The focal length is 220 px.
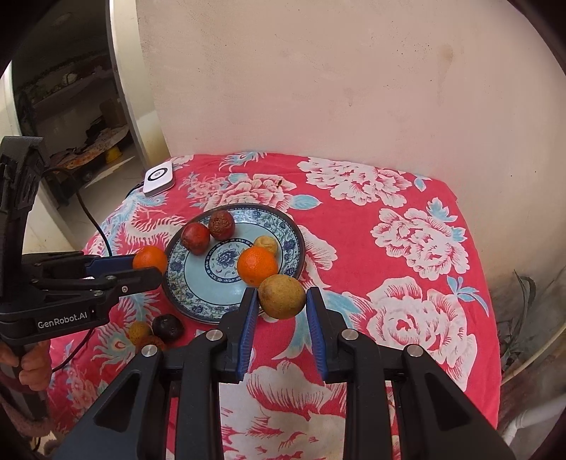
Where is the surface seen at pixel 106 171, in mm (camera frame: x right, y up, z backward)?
(-2123, 805, -1879)

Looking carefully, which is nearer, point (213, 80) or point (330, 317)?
point (330, 317)

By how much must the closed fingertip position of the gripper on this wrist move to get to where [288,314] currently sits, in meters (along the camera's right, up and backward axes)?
(0.002, -0.005, 0.015)

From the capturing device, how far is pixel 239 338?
0.078m

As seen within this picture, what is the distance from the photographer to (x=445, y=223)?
232 mm

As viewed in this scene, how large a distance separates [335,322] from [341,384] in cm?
8.2

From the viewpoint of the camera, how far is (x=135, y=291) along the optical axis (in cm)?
13.0

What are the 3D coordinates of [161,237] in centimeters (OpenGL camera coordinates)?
(-15.3, 0.0, -24.3)

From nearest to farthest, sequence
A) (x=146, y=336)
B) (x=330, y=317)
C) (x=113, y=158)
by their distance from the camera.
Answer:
(x=330, y=317) < (x=146, y=336) < (x=113, y=158)

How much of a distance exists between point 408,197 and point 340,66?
8.38 inches

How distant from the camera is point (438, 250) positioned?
0.205 m

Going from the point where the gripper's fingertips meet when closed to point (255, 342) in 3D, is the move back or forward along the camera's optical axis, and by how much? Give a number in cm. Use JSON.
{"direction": "forward", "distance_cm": 2.9}

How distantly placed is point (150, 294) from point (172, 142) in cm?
34.2

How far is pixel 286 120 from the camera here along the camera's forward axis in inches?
12.36

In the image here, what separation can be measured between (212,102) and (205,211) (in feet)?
0.708

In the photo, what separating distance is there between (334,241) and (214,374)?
0.614ft

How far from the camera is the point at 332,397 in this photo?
123 millimetres

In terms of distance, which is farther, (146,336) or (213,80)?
(213,80)

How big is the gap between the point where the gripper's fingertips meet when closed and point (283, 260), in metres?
0.079

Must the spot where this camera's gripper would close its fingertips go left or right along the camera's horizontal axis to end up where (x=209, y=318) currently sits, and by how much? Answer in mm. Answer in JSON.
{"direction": "left", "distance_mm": 62}

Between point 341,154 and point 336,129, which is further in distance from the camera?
point 341,154

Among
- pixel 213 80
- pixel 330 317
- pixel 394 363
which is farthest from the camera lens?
pixel 213 80

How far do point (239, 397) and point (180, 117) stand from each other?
0.446m

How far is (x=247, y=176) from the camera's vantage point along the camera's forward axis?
318mm

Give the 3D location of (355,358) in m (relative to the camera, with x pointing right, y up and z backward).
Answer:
(0.025, -0.042, -0.065)

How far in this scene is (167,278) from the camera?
0.192 m

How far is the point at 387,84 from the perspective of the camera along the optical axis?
0.227 meters
